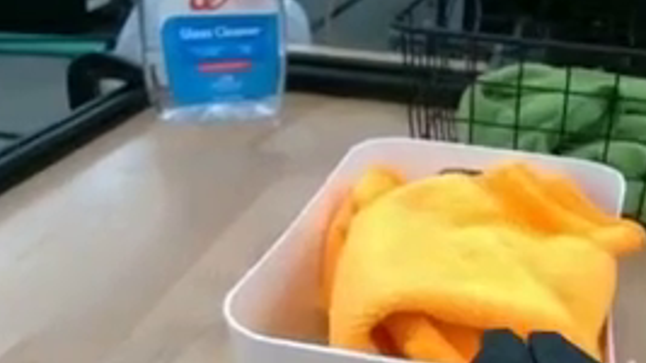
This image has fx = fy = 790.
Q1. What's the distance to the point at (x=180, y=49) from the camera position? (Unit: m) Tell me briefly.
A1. 0.665m or so.

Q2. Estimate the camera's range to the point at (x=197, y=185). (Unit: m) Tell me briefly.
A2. 0.568m or so.

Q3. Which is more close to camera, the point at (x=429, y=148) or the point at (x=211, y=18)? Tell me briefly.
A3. Looks like the point at (x=429, y=148).

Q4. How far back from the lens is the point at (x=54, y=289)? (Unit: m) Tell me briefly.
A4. It's 0.439m away.

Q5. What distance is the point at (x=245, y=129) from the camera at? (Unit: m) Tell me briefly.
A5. Looks like 0.676m.

